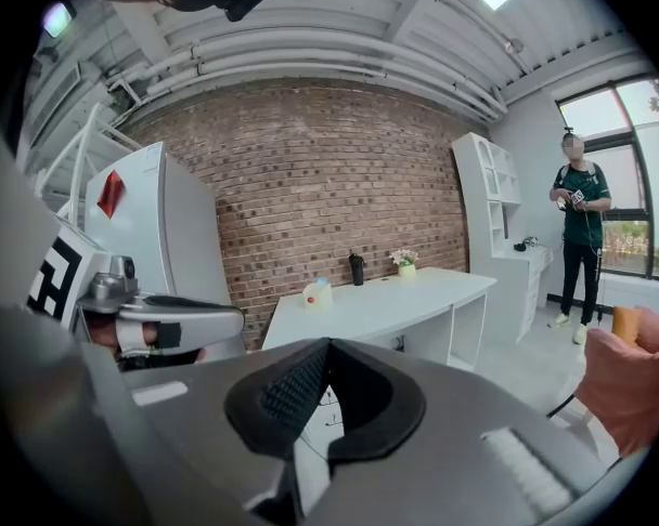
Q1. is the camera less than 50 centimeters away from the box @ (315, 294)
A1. Nope

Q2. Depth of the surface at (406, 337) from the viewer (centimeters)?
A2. Around 111.2 centimeters

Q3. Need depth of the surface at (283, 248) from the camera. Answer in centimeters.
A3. Around 104.2 centimeters

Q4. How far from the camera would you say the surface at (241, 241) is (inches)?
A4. Around 38.6 inches

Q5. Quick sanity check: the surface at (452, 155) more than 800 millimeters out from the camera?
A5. Yep

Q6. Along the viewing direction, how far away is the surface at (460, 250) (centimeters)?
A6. Around 137.7 centimeters

